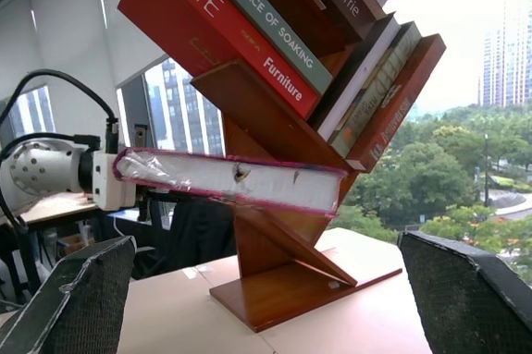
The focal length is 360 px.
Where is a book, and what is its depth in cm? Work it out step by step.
Pixel: (378, 132)
Edges: (356, 168), (439, 36)
Apparent span = sqrt((439 - 356)^2 + (168 - 36)^2) = 156 px
Real span: about 22.3 cm
Distance = focal length * real span / apparent span = 360 * 22.3 / 156 = 51.5 cm
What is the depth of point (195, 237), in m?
0.967
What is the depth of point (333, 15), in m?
0.449
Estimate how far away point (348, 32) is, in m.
0.470
